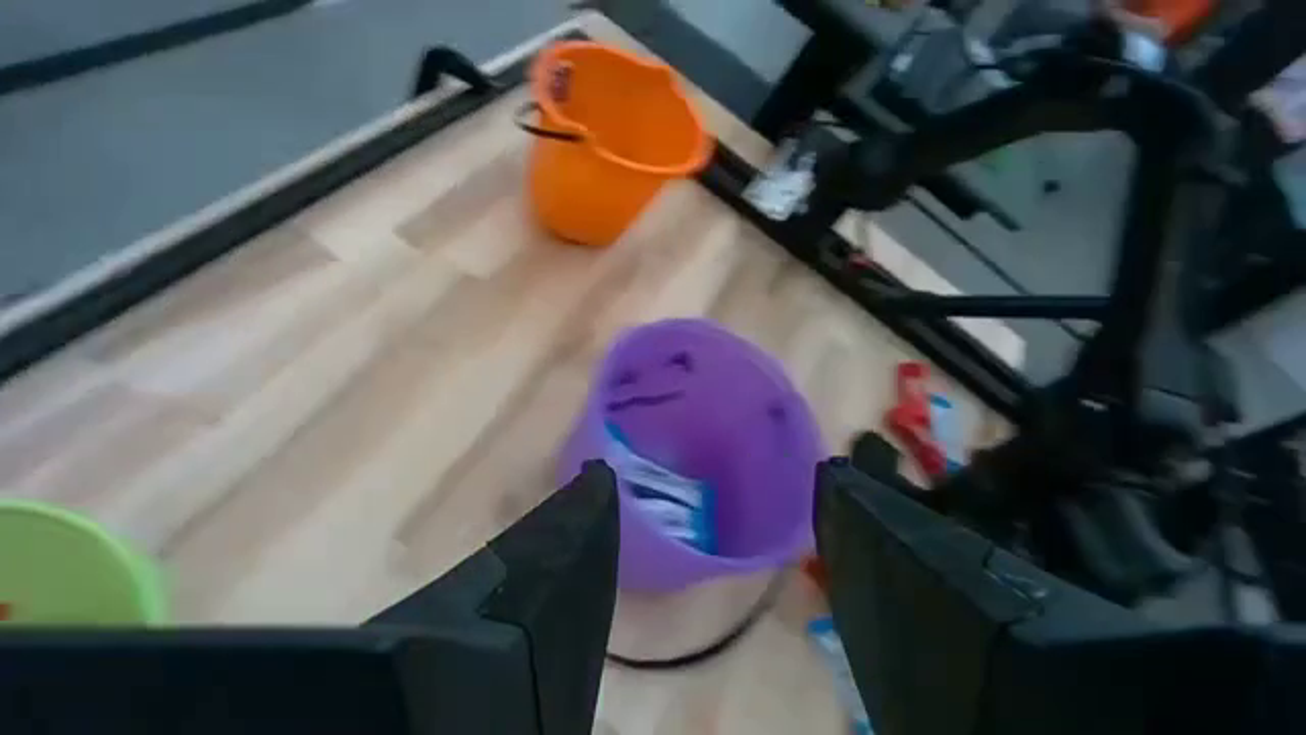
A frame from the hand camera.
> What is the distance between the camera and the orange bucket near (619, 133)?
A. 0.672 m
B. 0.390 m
A. 0.672 m
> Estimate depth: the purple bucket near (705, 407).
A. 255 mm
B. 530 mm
B. 530 mm
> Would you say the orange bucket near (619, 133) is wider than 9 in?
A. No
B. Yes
A. No
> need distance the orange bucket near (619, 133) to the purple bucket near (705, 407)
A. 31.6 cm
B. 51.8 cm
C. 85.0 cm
A. 31.6 cm
